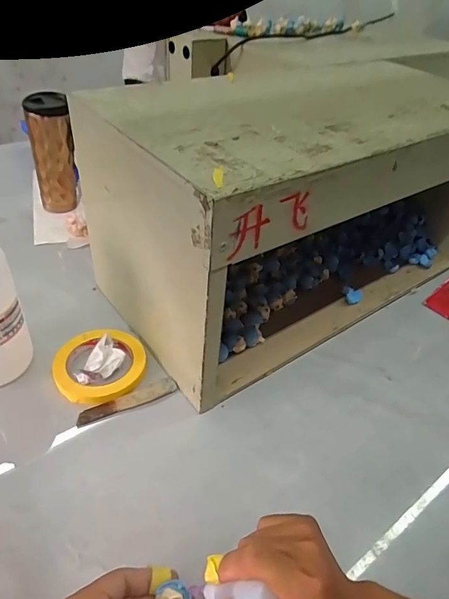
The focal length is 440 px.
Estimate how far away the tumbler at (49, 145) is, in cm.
76.1
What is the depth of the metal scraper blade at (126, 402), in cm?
51.5
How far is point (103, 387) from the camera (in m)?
0.533
